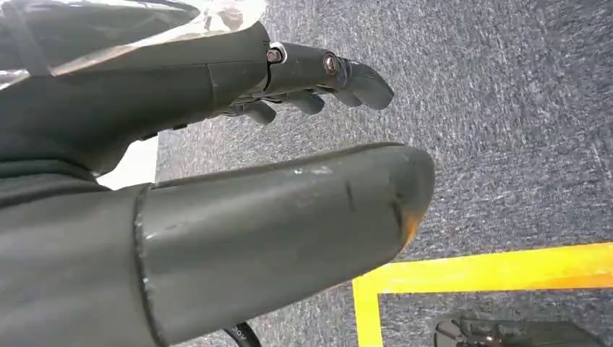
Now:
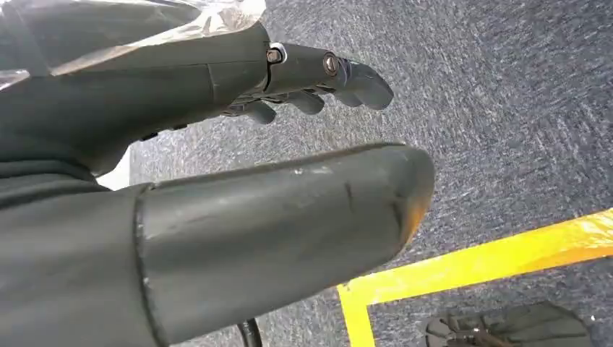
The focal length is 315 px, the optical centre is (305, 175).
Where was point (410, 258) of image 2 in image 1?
[430, 254]
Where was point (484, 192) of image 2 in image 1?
[521, 198]
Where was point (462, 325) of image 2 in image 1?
[474, 330]
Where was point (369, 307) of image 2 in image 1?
[380, 295]
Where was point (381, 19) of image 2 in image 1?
out of view
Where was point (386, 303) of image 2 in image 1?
[398, 295]
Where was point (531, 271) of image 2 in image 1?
[559, 288]
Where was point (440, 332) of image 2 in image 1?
[450, 333]
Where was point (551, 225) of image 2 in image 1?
[591, 244]
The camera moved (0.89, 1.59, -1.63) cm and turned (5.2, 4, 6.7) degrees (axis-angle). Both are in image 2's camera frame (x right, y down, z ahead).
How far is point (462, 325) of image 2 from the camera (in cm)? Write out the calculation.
Same point in image 1: (474, 330)
Lens distortion: small
Without the rotation = (474, 330) rotated by (-5.2, -4, -6.7) degrees = (472, 340)
Disparity in y = 340 − 325 = 15 px
Pixels from centre = 340 − 175 = 165 px
Depth = (focal length × move down − pixels from centre × move ahead) ÷ disparity = (315 × 1.59 − 165 × (-1.63)) ÷ 15 = (500.85 − (-268.95)) ÷ 15 = 769.8 ÷ 15 = 51.3 cm
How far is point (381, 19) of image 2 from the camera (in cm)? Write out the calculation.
Same point in image 1: out of view, so can't triangulate
Depth by eye ≈ 78.8 cm
